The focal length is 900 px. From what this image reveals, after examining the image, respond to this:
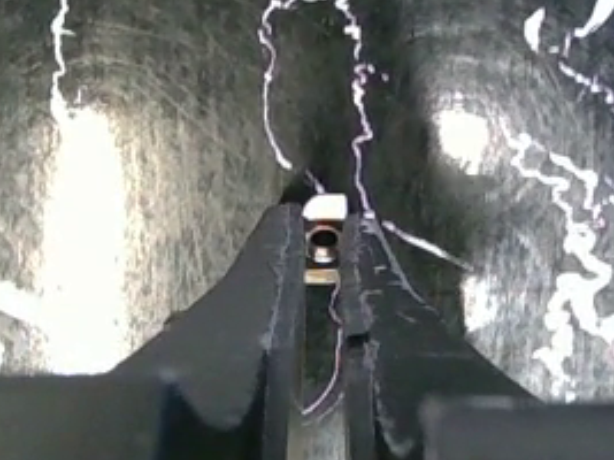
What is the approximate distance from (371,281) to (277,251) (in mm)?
14

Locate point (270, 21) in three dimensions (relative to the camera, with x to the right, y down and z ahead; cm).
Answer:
(-0.6, -3.4, 14.6)

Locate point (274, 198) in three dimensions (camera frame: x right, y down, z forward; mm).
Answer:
(-5, -5, 153)

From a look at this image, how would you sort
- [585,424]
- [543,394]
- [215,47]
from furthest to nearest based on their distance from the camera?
[215,47], [543,394], [585,424]

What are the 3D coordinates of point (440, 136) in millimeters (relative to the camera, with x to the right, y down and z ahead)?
(22, -16, 149)

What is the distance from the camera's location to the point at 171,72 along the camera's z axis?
0.148m

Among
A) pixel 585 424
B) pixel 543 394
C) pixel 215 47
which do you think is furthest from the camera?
pixel 215 47

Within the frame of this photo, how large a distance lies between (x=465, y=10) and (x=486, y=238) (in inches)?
1.52

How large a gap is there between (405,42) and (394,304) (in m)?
0.053

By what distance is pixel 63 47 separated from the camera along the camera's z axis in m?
0.148

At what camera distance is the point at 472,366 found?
0.288 feet

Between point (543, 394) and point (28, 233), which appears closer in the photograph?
point (543, 394)

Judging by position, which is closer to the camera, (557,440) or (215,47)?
(557,440)

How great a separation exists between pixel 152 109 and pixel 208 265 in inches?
1.11

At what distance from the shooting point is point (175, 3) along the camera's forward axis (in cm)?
14.6

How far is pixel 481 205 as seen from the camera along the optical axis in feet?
0.498

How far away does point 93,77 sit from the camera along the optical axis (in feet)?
0.488

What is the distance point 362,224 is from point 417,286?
0.043 meters

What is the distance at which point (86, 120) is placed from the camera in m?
0.151

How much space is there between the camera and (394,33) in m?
0.145

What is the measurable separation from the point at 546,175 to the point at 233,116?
54mm

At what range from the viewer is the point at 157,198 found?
15.3cm
